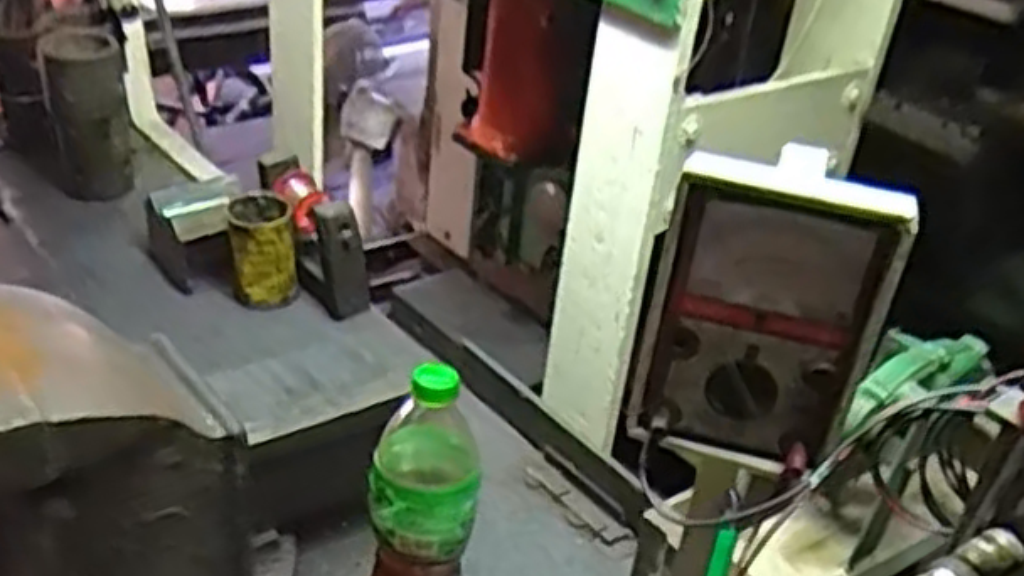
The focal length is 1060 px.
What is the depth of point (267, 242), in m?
1.17
